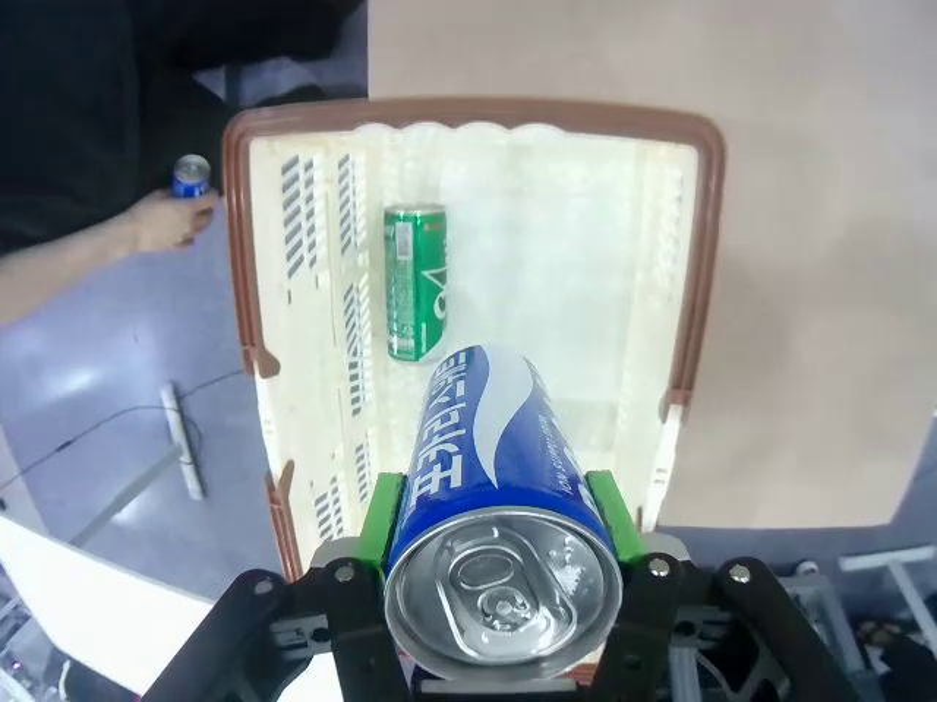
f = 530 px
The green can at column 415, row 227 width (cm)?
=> 4.9 centimeters
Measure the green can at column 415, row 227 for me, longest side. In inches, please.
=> 5.1 inches
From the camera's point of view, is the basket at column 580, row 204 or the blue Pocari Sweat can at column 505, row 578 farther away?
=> the basket
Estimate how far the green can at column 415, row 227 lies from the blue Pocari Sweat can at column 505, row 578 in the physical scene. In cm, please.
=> 33.6 centimeters
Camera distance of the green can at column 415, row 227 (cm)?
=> 40.1 centimeters
